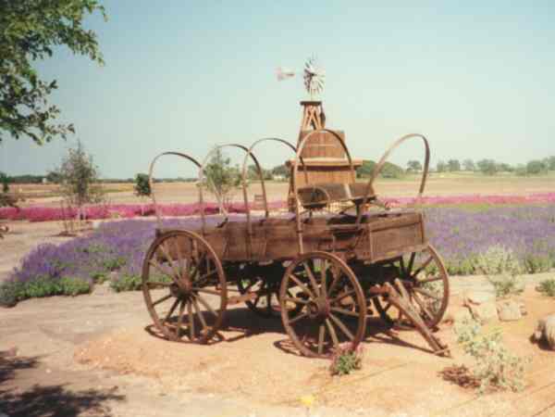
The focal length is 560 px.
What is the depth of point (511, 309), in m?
7.38
